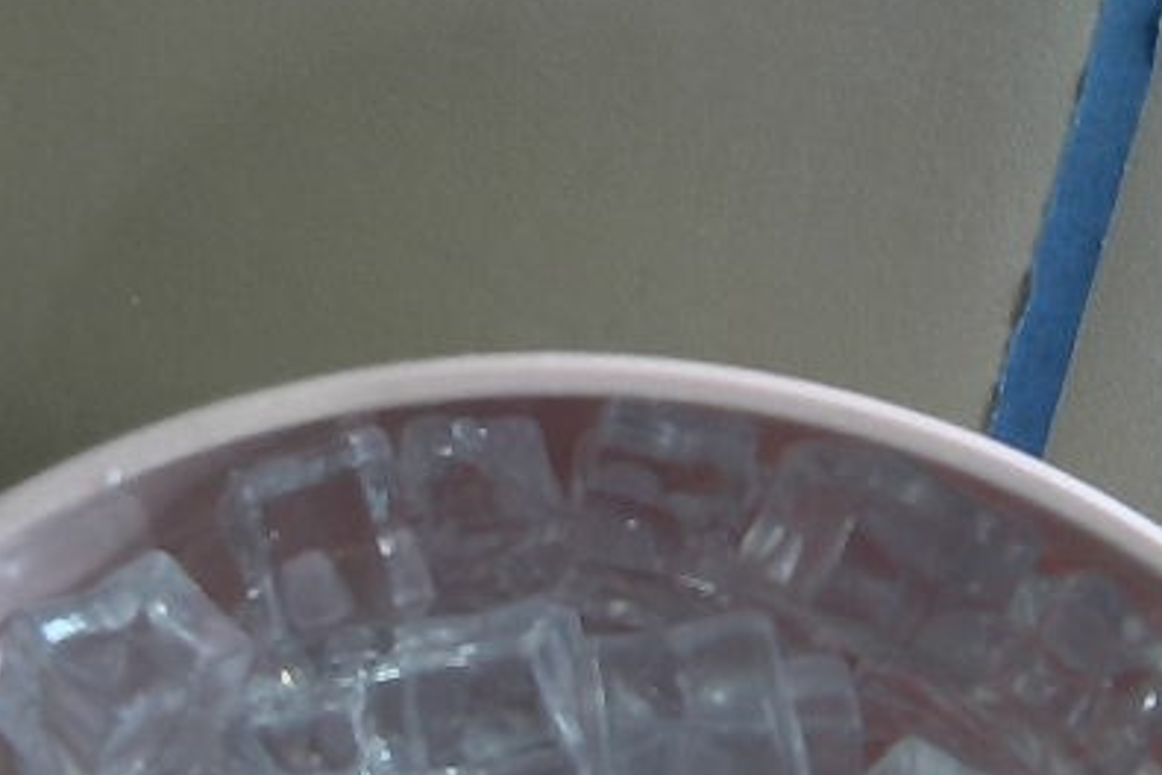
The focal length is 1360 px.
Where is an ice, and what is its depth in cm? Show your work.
Location: (101, 679)
Opposite edges: (18, 759), (196, 589)
Span in the image = sqrt((196 - 18)^2 + (759 - 589)^2) = 246 px
Real span: about 2.9 cm
Depth = focal length * real span / span in the image = 1360 * 2.9 / 246 = 16.0 cm
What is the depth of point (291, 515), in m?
0.17
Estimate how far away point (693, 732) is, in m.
0.17
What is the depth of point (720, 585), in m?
0.17
